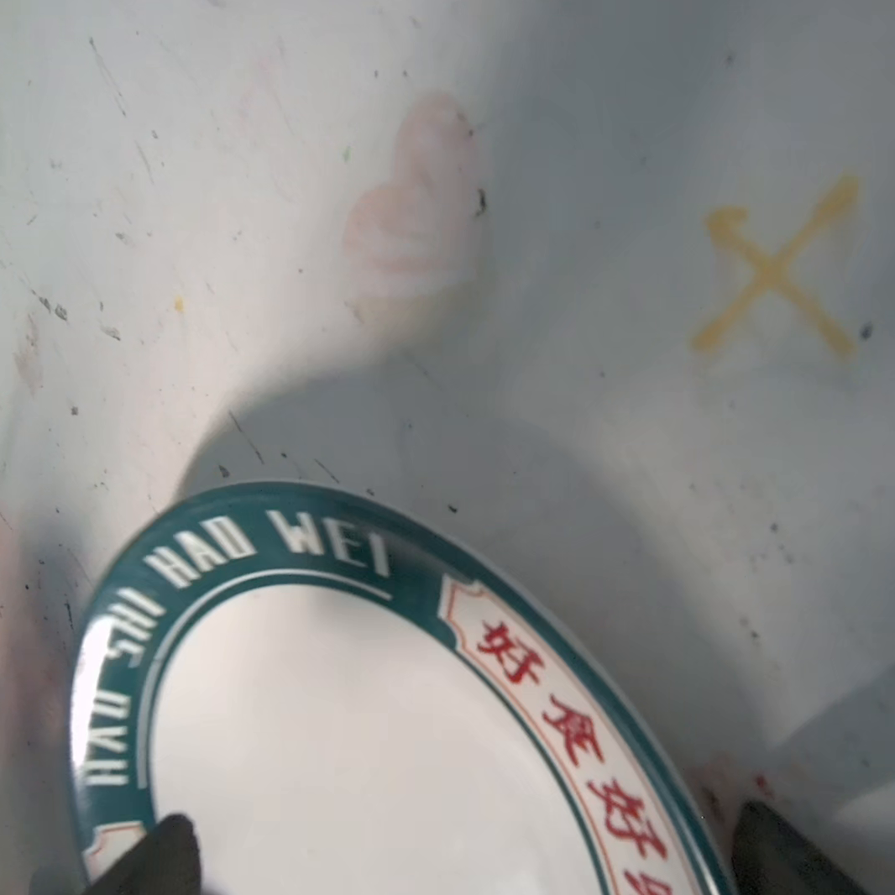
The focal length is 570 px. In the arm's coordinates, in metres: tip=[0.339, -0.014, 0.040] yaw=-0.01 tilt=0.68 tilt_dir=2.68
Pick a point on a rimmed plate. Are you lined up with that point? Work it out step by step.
Rimmed plate: pixel (427, 791)
Spot straight below the gripper: (517, 767)
Gap right in the picture ≈ -0.023 m
Gap up in the picture ≈ -0.015 m
Picture right, in the arm's axes = (cos(yaw), sin(yaw)) = (cos(-0.01), sin(-0.01)) = (1.000, -0.010)
Picture up, in the arm's axes = (-sin(yaw), cos(yaw)) = (0.010, 1.000)
Move = gap right × picture right + gap up × picture up = -0.023 × (1.000, -0.010) + (-0.015) × (0.010, 1.000) = (-0.023, -0.015) m
Goal = tip + move = (0.339, -0.014) + (-0.023, -0.015) = (0.316, -0.029) m
Length of the move = √((-0.023)² + (-0.015)²) = 0.027 m
Lined up (within 0.02 m)? 0.027 ≥ 0.02, so no
